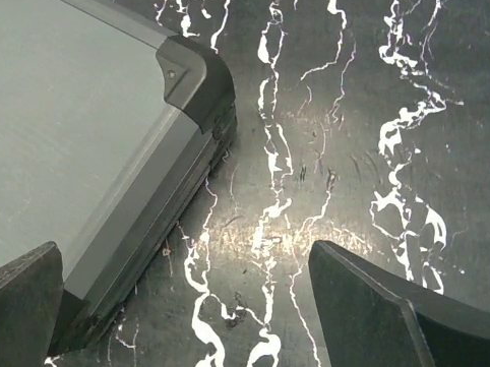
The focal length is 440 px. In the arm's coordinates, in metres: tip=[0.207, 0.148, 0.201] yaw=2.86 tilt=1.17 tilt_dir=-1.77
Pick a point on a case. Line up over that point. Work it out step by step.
Case: at (4, 119)
Where the gripper would land: (225, 289)
Error right in the picture ≈ -0.127 m
Error up in the picture ≈ 0.100 m
Picture right, in the arm's axes = (cos(yaw), sin(yaw)) = (cos(2.86), sin(2.86)) = (-0.961, 0.278)
Picture up, in the arm's axes = (-sin(yaw), cos(yaw)) = (-0.278, -0.961)
Move = error right × picture right + error up × picture up = -0.127 × (-0.961, 0.278) + 0.100 × (-0.278, -0.961) = (0.094, -0.131) m
Target = tip + move = (0.207, 0.148) + (0.094, -0.131) = (0.301, 0.017) m
Distance to move = √(0.094² + (-0.131)²) = 0.161 m
Lined up before moving (within 0.02 m)? 0.161 ≥ 0.02, so no
